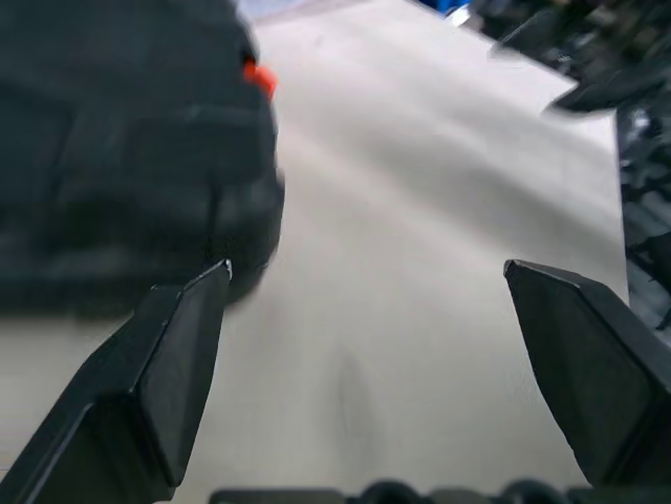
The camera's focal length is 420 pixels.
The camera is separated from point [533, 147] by 374 mm.
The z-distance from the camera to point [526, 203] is 298 mm.
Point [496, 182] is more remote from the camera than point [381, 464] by 163 mm.
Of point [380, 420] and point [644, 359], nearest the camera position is point [644, 359].
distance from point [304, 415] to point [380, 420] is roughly 29 mm
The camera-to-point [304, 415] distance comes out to 143 mm.
